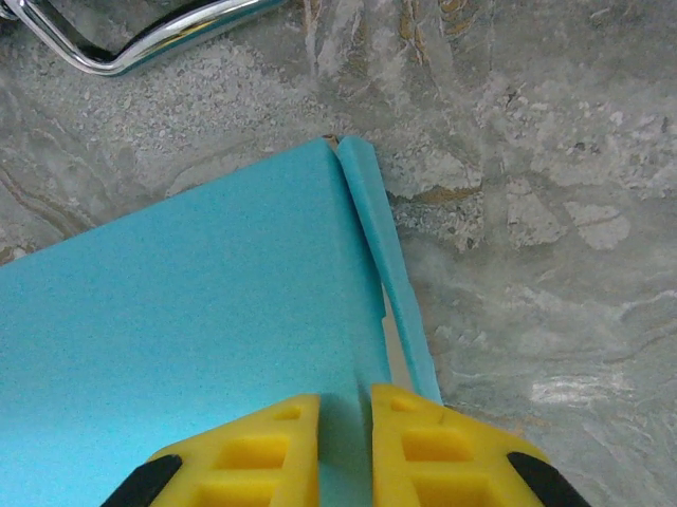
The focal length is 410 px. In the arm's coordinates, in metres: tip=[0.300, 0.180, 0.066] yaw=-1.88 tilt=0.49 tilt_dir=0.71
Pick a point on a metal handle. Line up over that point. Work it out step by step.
Metal handle: pixel (188, 23)
Going straight down, the gripper lands at: (344, 410)
Error right in the picture ≈ -0.071 m
Error up in the picture ≈ 0.102 m
Picture right, in the arm's axes = (cos(yaw), sin(yaw)) = (cos(-1.88), sin(-1.88)) = (-0.304, -0.953)
Picture up, in the arm's axes = (-sin(yaw), cos(yaw)) = (0.953, -0.304)
Move = error right × picture right + error up × picture up = -0.071 × (-0.304, -0.953) + 0.102 × (0.953, -0.304) = (0.119, 0.037) m
New position = tip + move = (0.300, 0.180) + (0.119, 0.037) = (0.419, 0.217) m
Distance to move = √(0.119² + 0.037²) = 0.125 m
Lined up before the move (within 0.02 m)? 0.125 ≥ 0.02, so no
